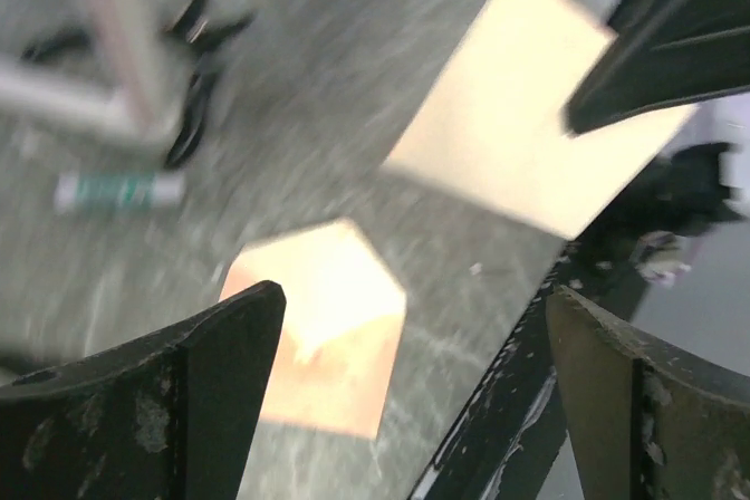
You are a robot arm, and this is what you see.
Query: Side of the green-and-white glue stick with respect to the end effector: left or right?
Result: left
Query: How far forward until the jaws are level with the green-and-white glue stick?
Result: 17.4 cm
